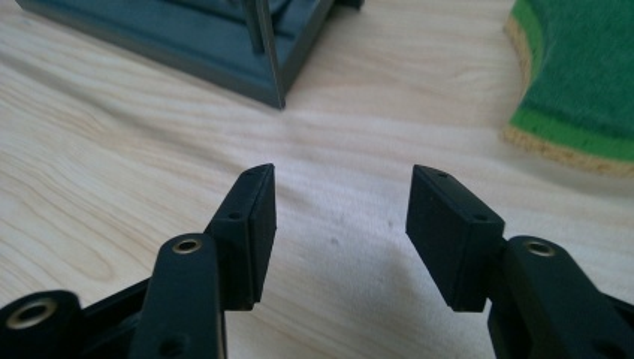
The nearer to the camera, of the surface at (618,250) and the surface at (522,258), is the surface at (522,258).
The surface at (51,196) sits 14.6 cm from the camera.
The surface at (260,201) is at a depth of 8.5 cm.
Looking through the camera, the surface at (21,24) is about 22.4 cm away.
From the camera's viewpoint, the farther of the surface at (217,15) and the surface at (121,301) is the surface at (217,15).
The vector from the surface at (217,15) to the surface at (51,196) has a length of 11.8 cm.
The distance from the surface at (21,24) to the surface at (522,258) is 31.7 cm.
